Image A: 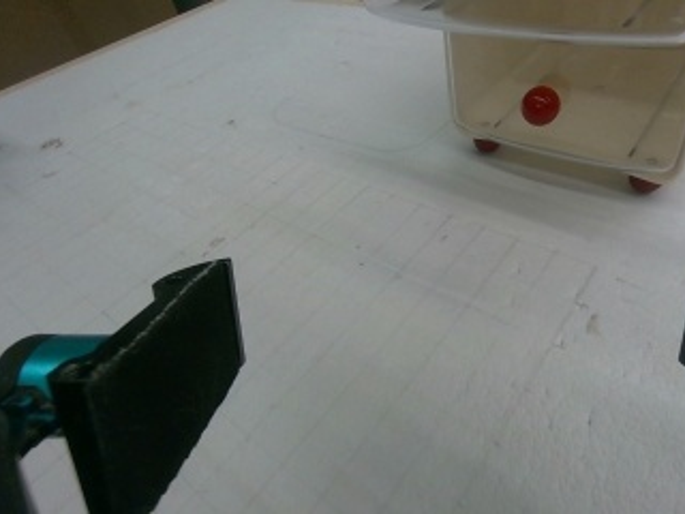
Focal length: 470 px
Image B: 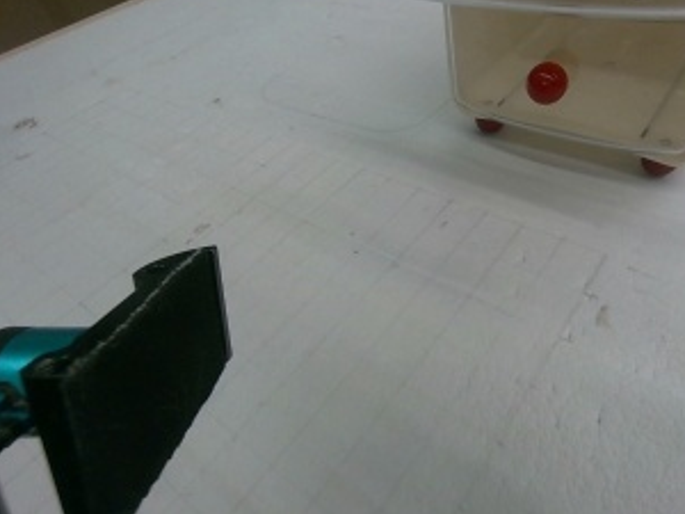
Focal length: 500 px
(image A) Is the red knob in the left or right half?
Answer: right
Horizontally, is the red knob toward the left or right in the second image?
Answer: right
